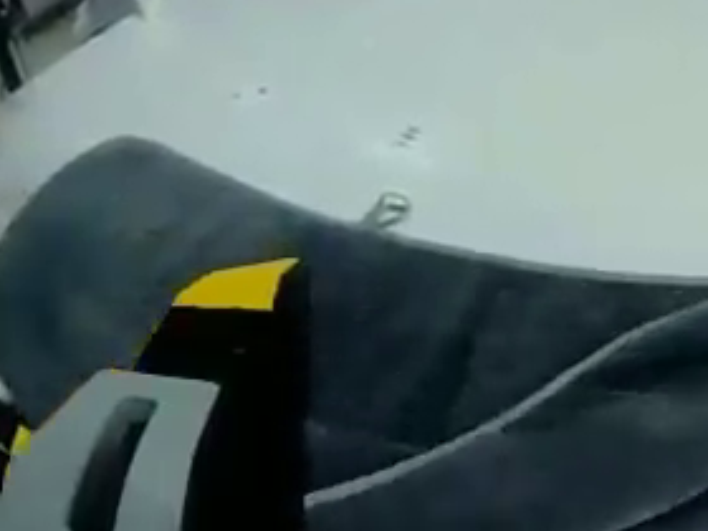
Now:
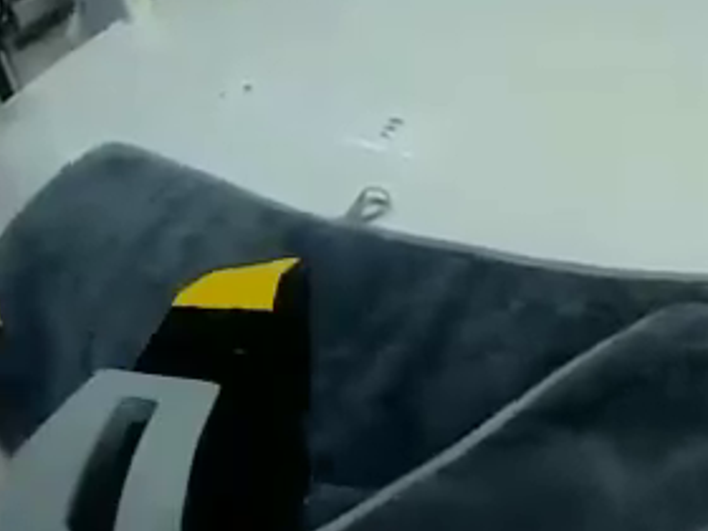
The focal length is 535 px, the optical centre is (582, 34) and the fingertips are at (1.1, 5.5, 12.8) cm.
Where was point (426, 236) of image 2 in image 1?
[443, 243]
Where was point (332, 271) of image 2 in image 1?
[347, 274]
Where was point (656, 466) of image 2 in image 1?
[666, 455]
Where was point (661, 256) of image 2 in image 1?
[672, 261]
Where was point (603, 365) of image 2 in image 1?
[616, 361]
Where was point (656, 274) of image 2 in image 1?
[668, 278]
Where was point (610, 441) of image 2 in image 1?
[619, 431]
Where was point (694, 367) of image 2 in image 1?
[705, 362]
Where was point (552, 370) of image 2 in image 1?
[566, 368]
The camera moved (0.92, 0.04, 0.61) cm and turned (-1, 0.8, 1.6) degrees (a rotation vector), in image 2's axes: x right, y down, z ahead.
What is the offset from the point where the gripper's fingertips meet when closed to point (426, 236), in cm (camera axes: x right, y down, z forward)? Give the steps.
Same point in image 1: (443, 243)
Lens distortion: too large to triangulate
Estimated depth ≈ 33.3 cm
Right of the camera ≈ -10.6 cm
Down from the camera ≈ 13.7 cm
Offset = (right, down, depth) − fingertips = (-10.6, 13.7, 33.3) − (1.1, 5.5, 12.8) = (-11.7, 8.2, 20.5) cm
Would the fingertips close on that exact spot? no
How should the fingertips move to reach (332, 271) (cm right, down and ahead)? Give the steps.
Same point in image 1: (347, 274)
Lens distortion: too large to triangulate
Estimated depth ≈ 29.3 cm
Right of the camera ≈ -16.1 cm
Down from the camera ≈ 15.3 cm
Offset = (right, down, depth) − fingertips = (-16.1, 15.3, 29.3) − (1.1, 5.5, 12.8) = (-17.2, 9.8, 16.5) cm
Would the fingertips close on that exact spot? no
